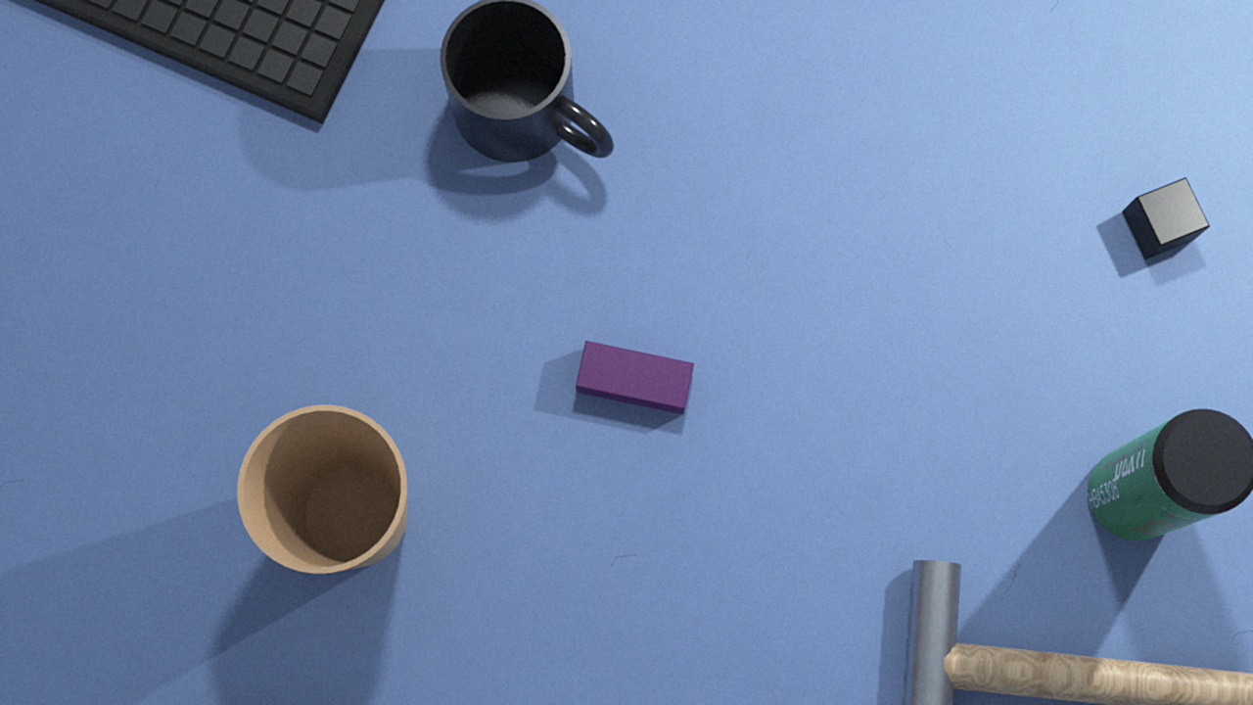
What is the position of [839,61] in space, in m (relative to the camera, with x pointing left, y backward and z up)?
(-0.127, -1.073, 0.174)

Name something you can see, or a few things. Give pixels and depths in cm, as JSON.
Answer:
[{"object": "can", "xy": [1173, 476], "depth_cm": 88.8}]

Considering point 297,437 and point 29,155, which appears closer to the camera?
point 297,437

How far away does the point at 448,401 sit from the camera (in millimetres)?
1029

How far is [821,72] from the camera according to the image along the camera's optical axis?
1.072m

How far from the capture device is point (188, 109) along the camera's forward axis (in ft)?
3.493

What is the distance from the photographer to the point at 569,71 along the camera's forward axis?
991mm

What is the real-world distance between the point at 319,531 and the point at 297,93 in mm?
256

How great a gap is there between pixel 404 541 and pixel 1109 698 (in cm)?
39.7

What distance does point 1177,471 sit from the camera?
2.914 feet

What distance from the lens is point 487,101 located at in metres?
1.062

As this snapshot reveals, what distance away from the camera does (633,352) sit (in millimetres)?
1015

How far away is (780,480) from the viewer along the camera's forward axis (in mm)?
1021

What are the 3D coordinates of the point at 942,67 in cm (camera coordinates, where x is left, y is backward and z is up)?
(-18.8, -107.3, 17.0)

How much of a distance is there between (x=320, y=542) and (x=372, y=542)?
0.029 meters

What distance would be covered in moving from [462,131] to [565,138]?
6.1 centimetres

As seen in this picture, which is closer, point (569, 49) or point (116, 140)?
point (569, 49)
